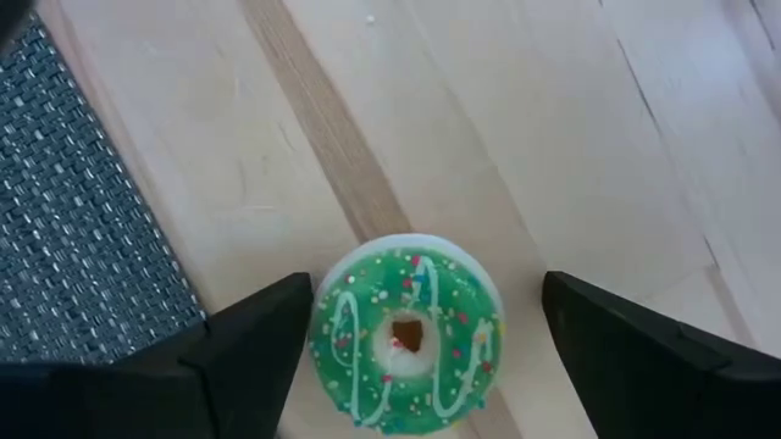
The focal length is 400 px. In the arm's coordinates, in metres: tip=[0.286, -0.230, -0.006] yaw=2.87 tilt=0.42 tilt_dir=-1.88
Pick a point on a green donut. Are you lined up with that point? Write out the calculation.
Green donut: pixel (406, 332)
Spot straight below the gripper: (429, 292)
Error right in the image ≈ -0.007 m
Error up in the image ≈ -0.007 m
Image right, in the arm's axes = (cos(yaw), sin(yaw)) = (cos(2.87), sin(2.87)) = (-0.963, 0.268)
Image up, in the arm's axes = (-sin(yaw), cos(yaw)) = (-0.268, -0.963)
Move = error right × image right + error up × image up = -0.007 × (-0.963, 0.268) + (-0.007) × (-0.268, -0.963) = (0.009, 0.005) m
New position = tip + move = (0.286, -0.230) + (0.009, 0.005) = (0.295, -0.225) m
Distance to move = √(0.009² + 0.005²) = 0.010 m
Lined up (within 0.02 m)? 0.010 < 0.02, so yes
